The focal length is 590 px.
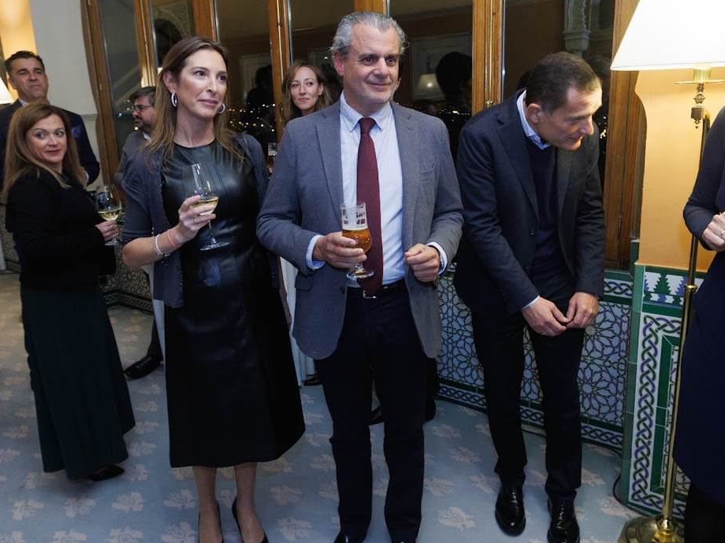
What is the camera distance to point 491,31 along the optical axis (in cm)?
271

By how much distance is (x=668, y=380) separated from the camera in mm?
2065

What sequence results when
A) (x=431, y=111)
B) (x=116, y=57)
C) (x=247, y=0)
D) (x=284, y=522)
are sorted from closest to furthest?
(x=284, y=522), (x=431, y=111), (x=247, y=0), (x=116, y=57)

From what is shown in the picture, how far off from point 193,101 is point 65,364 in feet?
4.21

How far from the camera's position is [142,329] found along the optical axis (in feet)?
14.7

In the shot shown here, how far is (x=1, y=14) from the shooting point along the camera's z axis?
4677 millimetres

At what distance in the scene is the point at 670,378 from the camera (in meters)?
2.06

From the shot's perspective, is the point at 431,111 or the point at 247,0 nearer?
the point at 431,111

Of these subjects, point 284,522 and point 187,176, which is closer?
point 187,176

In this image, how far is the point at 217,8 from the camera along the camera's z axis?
3.89 metres

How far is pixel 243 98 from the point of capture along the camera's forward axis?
4096mm

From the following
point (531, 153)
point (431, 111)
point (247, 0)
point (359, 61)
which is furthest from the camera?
point (247, 0)

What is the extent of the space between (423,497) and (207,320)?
3.93 ft

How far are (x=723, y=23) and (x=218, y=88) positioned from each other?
4.49 ft

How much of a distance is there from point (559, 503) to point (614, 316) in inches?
34.0

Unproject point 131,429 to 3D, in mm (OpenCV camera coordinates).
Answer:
(-1086, 741, 2863)

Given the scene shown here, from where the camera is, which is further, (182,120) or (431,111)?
(431,111)

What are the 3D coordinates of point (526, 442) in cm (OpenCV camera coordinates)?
(78, 81, 281)

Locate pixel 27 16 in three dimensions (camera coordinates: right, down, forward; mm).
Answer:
(-2502, -1920, 4419)

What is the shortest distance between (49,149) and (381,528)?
6.18ft

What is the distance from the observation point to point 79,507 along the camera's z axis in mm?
2461

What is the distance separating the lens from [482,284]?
202 centimetres

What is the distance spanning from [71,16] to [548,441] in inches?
182
